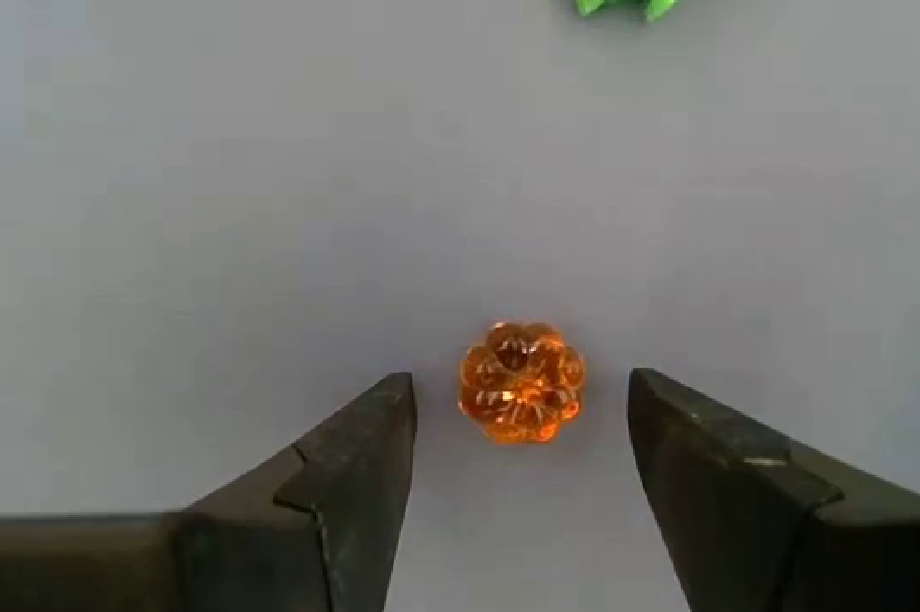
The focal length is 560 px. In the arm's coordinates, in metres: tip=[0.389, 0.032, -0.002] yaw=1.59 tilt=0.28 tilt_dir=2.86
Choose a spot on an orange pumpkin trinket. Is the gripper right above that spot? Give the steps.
Orange pumpkin trinket: at (521, 382)
Where the gripper would land: (519, 405)
Offset right in the image ≈ -0.001 m
Offset up in the image ≈ 0.007 m
Image right, in the arm's axes = (cos(yaw), sin(yaw)) = (cos(1.59), sin(1.59)) = (-0.019, 1.000)
Image up, in the arm's axes = (-sin(yaw), cos(yaw)) = (-1.000, -0.019)
Move = offset right × image right + offset up × image up = -0.001 × (-0.019, 1.000) + 0.007 × (-1.000, -0.019) = (-0.007, -0.001) m
Target = tip + move = (0.389, 0.032) + (-0.007, -0.001) = (0.382, 0.031) m
Distance to move = √((-0.007)² + (-0.001)²) = 0.007 m
Lined up (within 0.02 m)? 0.007 < 0.02, so yes
